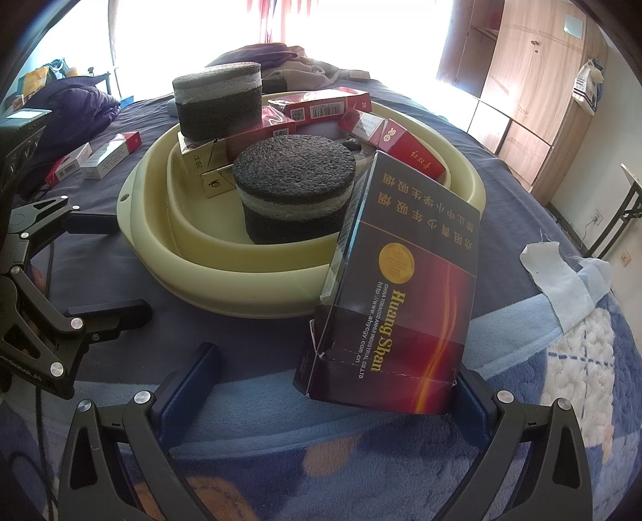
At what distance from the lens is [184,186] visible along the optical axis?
15.3 centimetres

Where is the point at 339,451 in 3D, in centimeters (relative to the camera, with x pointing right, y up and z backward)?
(0.8, -7.7, -8.9)

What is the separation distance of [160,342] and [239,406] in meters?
0.06

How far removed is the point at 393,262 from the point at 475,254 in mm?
47

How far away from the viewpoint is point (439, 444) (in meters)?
0.09

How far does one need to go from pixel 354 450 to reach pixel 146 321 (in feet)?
0.43

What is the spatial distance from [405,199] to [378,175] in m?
0.01

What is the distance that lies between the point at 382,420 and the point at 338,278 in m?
0.07

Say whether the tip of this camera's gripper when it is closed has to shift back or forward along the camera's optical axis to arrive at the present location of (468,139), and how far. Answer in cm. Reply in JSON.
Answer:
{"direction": "forward", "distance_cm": 20.5}

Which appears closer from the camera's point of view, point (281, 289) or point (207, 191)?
point (281, 289)

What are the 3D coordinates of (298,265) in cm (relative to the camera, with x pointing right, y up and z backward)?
(-1.0, 0.4, -11.4)

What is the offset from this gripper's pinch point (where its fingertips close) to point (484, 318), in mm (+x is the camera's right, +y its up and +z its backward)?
(101, 9, -2)

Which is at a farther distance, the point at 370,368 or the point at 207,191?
the point at 207,191

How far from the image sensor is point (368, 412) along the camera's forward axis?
0.10 meters

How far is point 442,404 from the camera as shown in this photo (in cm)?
7.8

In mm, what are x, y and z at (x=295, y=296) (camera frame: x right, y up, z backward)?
(-9, -8, -91)

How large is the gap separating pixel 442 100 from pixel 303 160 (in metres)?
2.64

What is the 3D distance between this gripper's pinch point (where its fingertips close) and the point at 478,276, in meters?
0.12

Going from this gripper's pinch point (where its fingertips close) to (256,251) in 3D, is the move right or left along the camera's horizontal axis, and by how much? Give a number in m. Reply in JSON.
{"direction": "left", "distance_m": 0.030}

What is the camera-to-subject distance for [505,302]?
0.14 metres

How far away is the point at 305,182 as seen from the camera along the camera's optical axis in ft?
0.36

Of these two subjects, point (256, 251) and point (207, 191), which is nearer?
point (256, 251)

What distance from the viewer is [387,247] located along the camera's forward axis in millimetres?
84

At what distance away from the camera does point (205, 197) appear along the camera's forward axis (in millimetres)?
165

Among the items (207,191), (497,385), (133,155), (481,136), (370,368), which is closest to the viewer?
(370,368)

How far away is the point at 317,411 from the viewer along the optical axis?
0.329 feet

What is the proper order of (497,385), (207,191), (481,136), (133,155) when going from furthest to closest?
(481,136) → (133,155) → (207,191) → (497,385)
